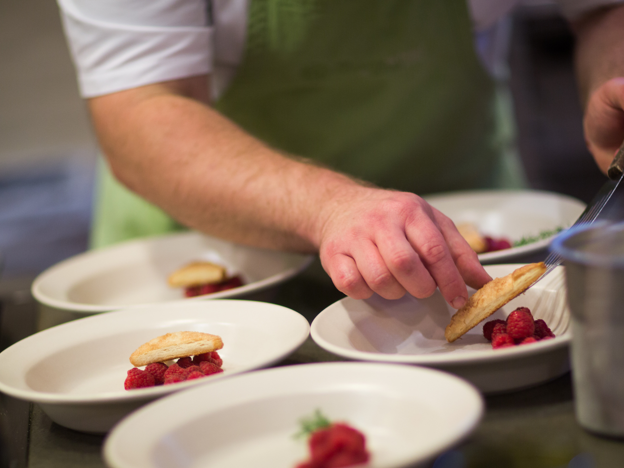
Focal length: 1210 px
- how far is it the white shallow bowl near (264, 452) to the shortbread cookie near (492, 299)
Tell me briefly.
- I'd say 21.8 cm.
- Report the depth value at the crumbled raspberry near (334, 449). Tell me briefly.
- Somewhere near 73.8 cm.
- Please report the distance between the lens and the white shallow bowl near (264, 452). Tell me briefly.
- Roughly 78.9 cm.
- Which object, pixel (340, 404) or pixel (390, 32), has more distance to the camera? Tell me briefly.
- Farther: pixel (390, 32)
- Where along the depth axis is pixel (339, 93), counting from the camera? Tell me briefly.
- The camera is 134.1 cm from pixel (339, 93).
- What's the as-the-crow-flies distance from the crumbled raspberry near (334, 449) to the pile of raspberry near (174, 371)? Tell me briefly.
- roughly 20.4 cm
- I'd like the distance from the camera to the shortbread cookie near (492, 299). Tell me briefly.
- Somewhere near 89.0 cm.
